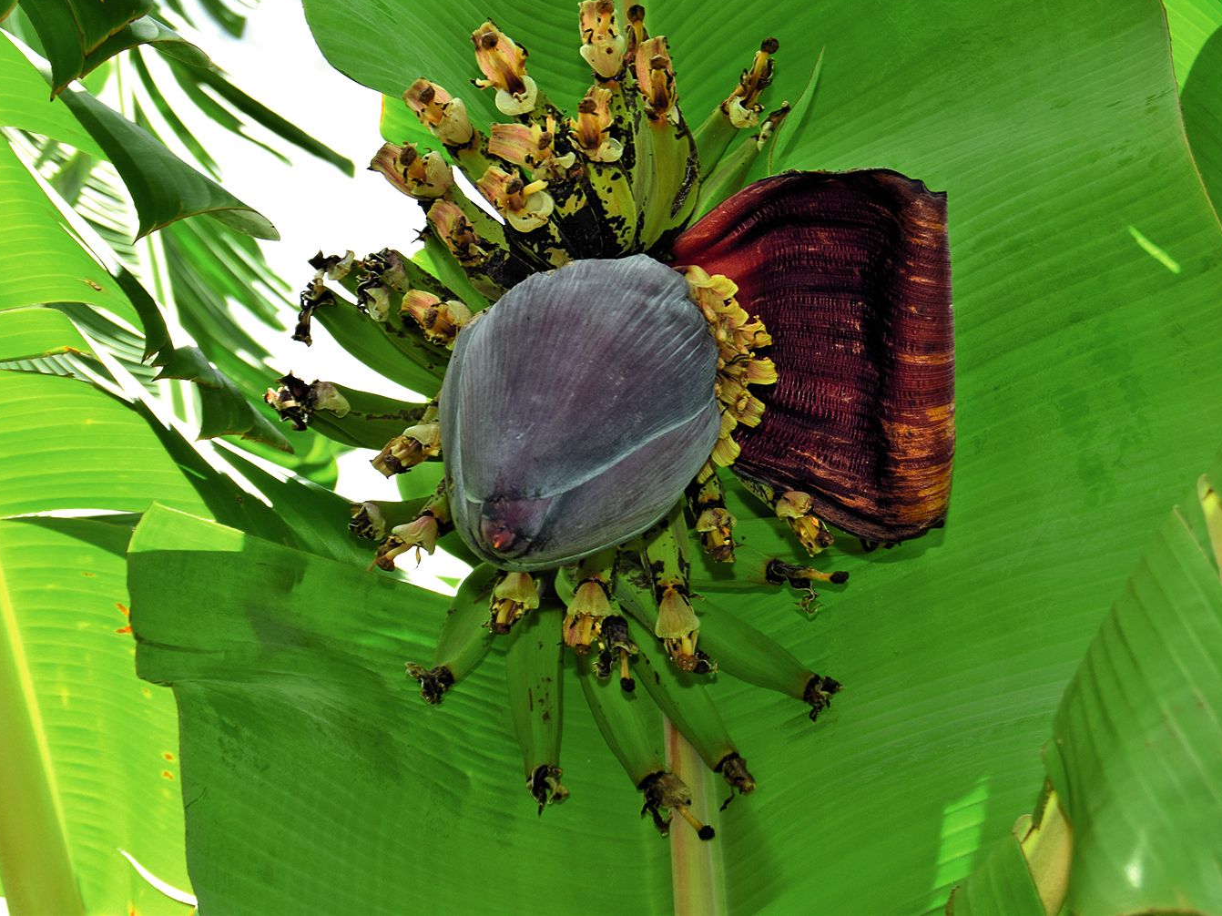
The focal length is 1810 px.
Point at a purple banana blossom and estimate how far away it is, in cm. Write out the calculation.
Position in the image: (577, 410)
Opposite edges: (485, 556), (665, 268)
Span in pixels = √((665 - 485)² + (556 - 268)²) = 340 px
Physical span ≈ 14.8 cm
Distance from the camera = focal length × physical span / span in pixels = 1810 × 14.8 / 340 = 78.8 cm
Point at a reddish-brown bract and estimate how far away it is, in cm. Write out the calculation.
Position in the image: (844, 342)
Opposite edges: (808, 174), (891, 540)
Span in pixels = √((891 - 808)² + (540 - 174)²) = 375 px
Physical span ≈ 17.7 cm
Distance from the camera = focal length × physical span / span in pixels = 1810 × 17.7 / 375 = 85.4 cm
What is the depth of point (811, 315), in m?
0.867
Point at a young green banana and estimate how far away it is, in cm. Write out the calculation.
Position in the image: (539, 703)
Opposite edges: (534, 611), (541, 812)
Span in pixels = √((541 - 534)² + (812 - 611)²) = 201 px
Physical span ≈ 10.4 cm
Distance from the camera = focal length × physical span / span in pixels = 1810 × 10.4 / 201 = 93.7 cm
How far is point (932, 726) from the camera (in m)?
0.911
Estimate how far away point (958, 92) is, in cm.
98.1
